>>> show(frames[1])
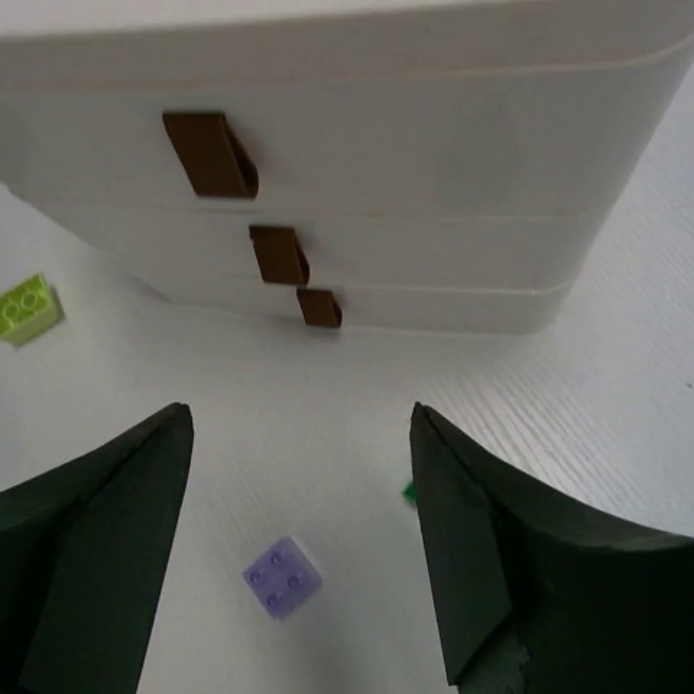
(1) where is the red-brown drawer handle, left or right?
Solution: left
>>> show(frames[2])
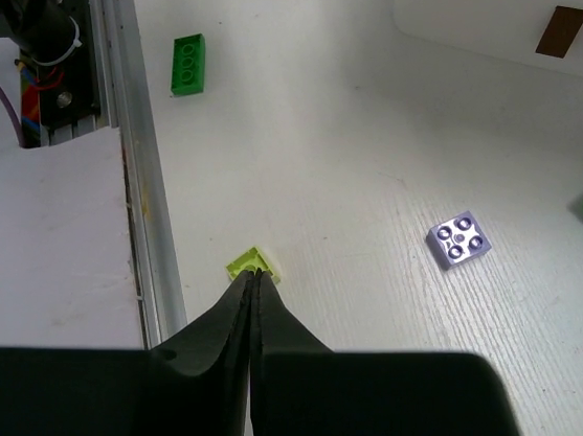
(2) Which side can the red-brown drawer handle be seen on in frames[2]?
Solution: right
